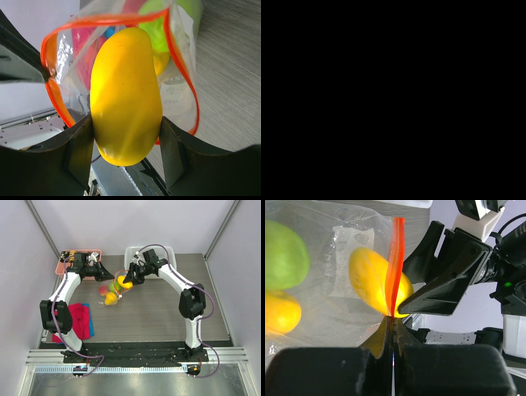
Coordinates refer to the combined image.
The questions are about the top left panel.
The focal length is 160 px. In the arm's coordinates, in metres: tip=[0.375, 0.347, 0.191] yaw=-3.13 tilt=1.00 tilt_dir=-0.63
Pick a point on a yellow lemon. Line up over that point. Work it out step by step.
Yellow lemon: at (126, 94)
Where the gripper would land: (213, 87)
Error right in the image ≈ 0.019 m (measured in the arm's xy plane; from this camera angle, the point appears left of the landing spot)
Error up in the image ≈ 0.031 m (measured in the arm's xy plane; from this camera angle, the point appears below the landing spot)
Image right, in the arm's axes = (cos(yaw), sin(yaw)) = (cos(-3.13), sin(-3.13)) = (-1.000, -0.012)
Image up, in the arm's axes = (-sin(yaw), cos(yaw)) = (0.012, -1.000)
Move = error right × image right + error up × image up = 0.019 × (-1.000, -0.012) + 0.031 × (0.012, -1.000) = (-0.019, -0.031) m
Target = tip + move = (0.375, 0.347) + (-0.019, -0.031) = (0.356, 0.316) m
Distance to move = √((-0.019)² + (-0.031)²) = 0.036 m
Lined up before the move (within 0.02 m)? 0.036 ≥ 0.02, so no
